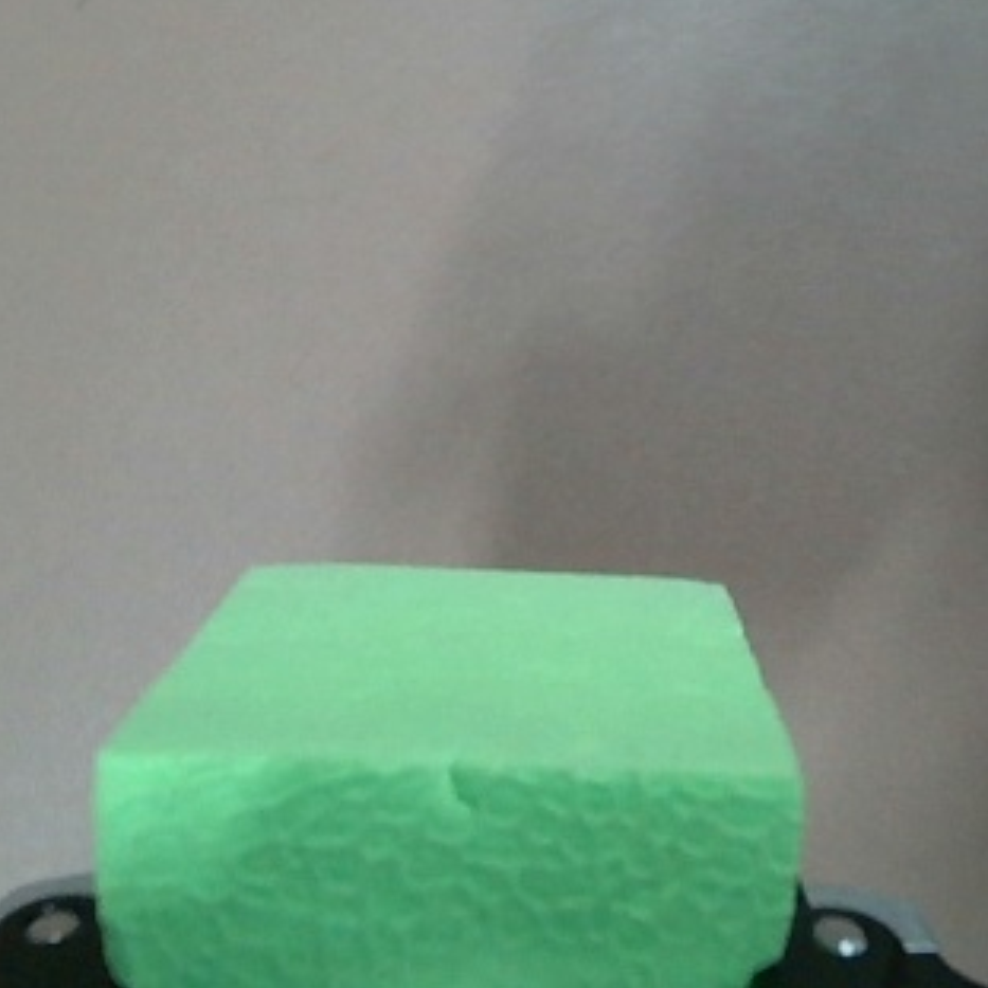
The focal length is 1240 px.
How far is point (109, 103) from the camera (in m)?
0.235
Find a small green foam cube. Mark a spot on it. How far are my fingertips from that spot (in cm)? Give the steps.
Where the fingertips would meet: pixel (475, 857), depth ≈ 16.4 cm
Small green foam cube: pixel (455, 830), depth ≈ 10.0 cm
Ahead = object depth - fingertip depth = 10.0 - 16.4 = -6.4 cm
Right of the fingertips ≈ 0.2 cm
Down from the fingertips ≈ -2.7 cm
Straight-line distance = sqrt(ahead^2 + right^2 + down^2) = sqrt((-6.4)^2 + 0.2^2 + (-2.7)^2) = 6.9 cm
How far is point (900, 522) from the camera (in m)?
0.232
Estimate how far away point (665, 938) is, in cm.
10.2
